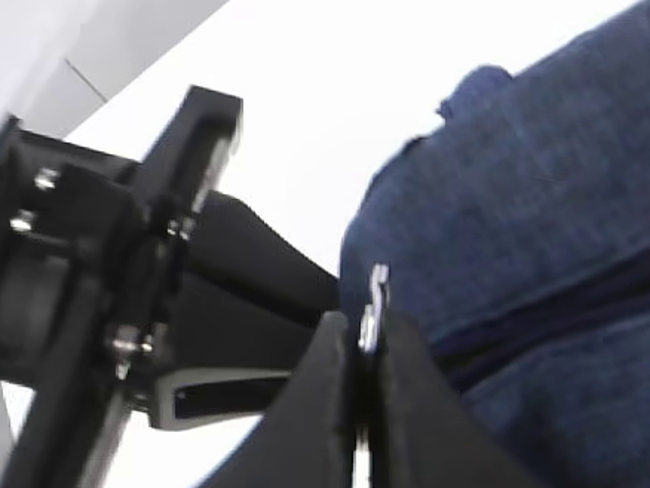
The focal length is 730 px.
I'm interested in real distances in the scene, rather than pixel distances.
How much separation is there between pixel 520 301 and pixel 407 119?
1.257 feet

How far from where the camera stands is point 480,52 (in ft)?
1.65

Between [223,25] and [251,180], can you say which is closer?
[251,180]

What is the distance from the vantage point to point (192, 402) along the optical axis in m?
0.19

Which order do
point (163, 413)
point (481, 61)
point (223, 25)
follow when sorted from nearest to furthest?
1. point (163, 413)
2. point (481, 61)
3. point (223, 25)

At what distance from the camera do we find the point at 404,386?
94 millimetres

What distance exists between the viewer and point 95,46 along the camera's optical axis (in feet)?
3.60

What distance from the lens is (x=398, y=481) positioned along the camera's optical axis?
7.6cm

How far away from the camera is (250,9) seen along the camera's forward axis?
2.414ft

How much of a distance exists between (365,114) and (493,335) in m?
0.41

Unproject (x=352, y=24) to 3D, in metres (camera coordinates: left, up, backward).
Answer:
(-0.023, 0.188, -0.616)

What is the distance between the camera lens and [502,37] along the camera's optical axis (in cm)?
50.1

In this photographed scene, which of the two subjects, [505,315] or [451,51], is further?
[451,51]

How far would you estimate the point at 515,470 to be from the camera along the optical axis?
7.6 cm

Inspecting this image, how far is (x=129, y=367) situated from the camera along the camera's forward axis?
172 millimetres

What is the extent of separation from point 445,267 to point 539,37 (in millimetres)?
394

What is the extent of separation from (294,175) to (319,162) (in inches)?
0.82

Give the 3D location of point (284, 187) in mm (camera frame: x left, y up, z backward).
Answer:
(29, 40, -520)

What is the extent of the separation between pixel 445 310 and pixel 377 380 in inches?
1.44

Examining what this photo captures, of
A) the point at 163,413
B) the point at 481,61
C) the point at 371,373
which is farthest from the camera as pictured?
the point at 481,61

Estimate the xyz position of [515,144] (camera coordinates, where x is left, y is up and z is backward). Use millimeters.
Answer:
(-35, 18, -133)

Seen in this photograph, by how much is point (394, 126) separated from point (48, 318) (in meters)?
0.36

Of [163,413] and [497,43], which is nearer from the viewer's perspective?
[163,413]
